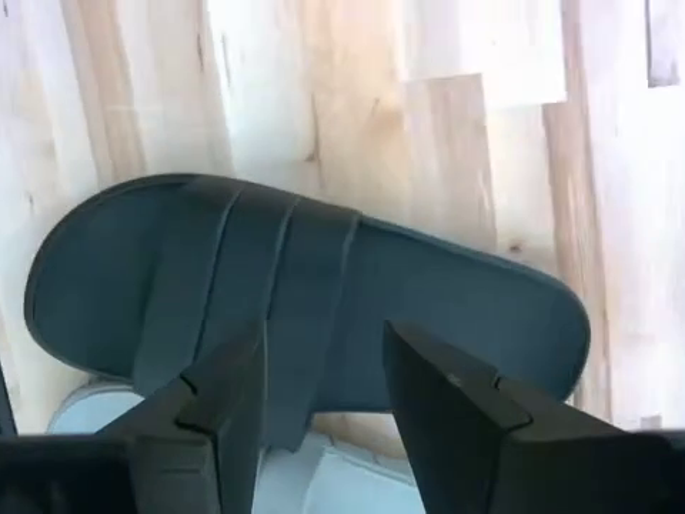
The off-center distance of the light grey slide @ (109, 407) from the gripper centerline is 103 mm to the left.
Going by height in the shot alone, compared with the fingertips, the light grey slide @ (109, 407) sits lower.
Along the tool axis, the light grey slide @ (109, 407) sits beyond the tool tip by 97 mm.
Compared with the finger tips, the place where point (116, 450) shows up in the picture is lower.
